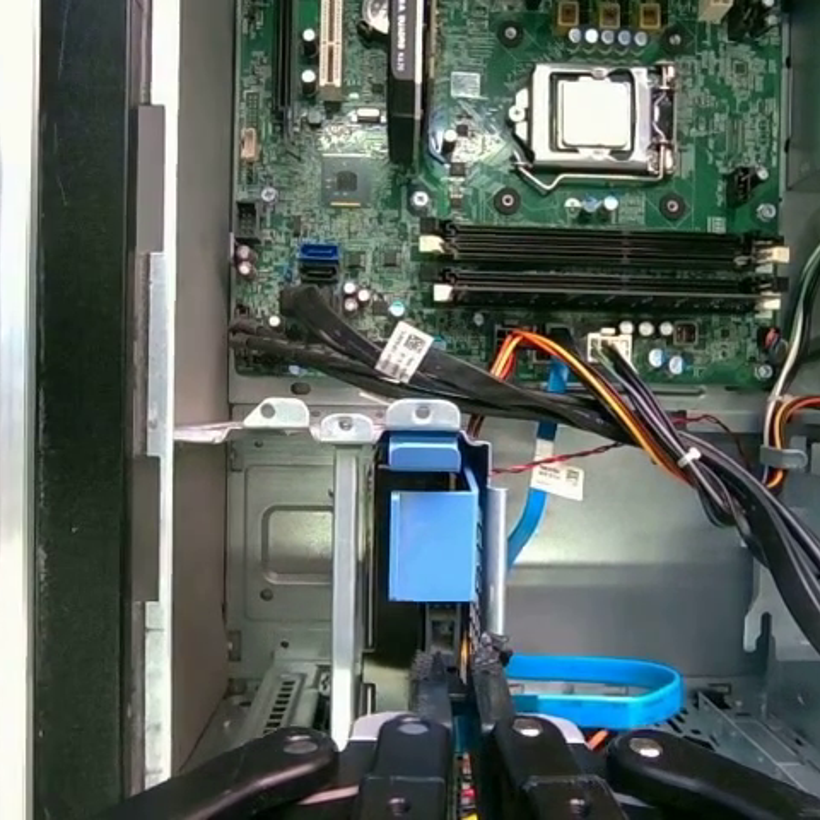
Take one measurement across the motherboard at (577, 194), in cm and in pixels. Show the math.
Real size ≈ 24.3 cm
Opposite edges: (234, 194), (778, 194)
Size in the image = 778 - 234 = 544 px
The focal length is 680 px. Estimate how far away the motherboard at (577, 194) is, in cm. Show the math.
Distance = focal length · real size / size in the image = 680 · 24.3 / 544 = 30.4 cm
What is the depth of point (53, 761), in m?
0.14
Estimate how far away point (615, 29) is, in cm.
29.7
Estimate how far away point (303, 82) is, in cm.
29.0
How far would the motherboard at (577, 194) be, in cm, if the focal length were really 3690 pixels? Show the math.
Distance = focal length · real size / size in the image = 3690 · 24.3 / 544 = 164.8 cm
